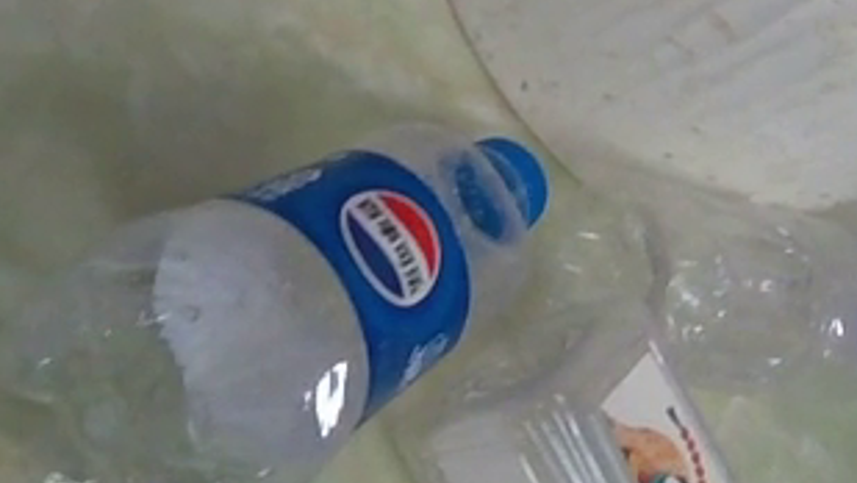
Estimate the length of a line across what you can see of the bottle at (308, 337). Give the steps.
Actual span ≈ 5.4 cm
Opposite edges: (190, 208), (373, 409)
Apparent span = √((373 − 190)² + (409 − 208)²) = 272 px
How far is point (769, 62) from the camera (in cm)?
30.8
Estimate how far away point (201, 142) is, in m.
0.279
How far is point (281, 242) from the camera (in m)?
0.210
